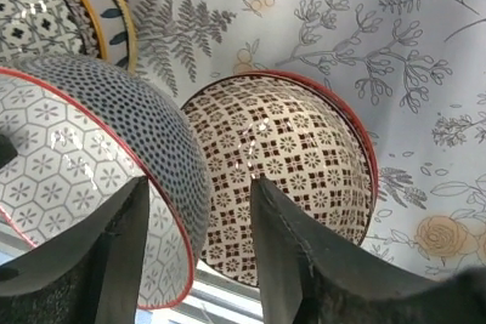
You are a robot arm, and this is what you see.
Input: right shift needed to reach the bowl at (119, 128)? True or false?
Output: False.
Input: How far forward must the end effector still travel before its fingertips draw even with the bowl at (119, 128) in centimetres?
Output: About 1.1 cm.
